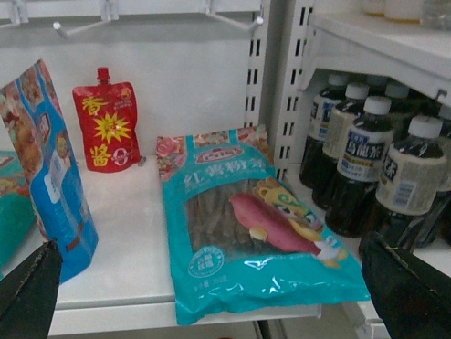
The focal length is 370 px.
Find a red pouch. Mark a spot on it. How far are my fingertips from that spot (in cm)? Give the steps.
Where the fingertips would meet: pixel (207, 257), depth ≈ 10.0 cm
Red pouch: pixel (106, 120), depth ≈ 60.2 cm
Forward = object depth − fingertip depth = 60.2 − 10.0 = 50.2 cm
Right of the fingertips ≈ -12.1 cm
Down from the fingertips ≈ -11.1 cm
Distance = √(forward² + right² + down²) = √(50.2² + (-12.1)² + (-11.1)²) = 52.8 cm
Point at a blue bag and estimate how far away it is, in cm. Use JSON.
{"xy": [48, 170], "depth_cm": 36.0}
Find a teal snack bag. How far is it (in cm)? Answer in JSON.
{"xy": [249, 220], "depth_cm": 43.3}
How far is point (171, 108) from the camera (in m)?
0.654
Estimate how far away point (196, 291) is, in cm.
37.2
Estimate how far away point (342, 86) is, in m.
0.595
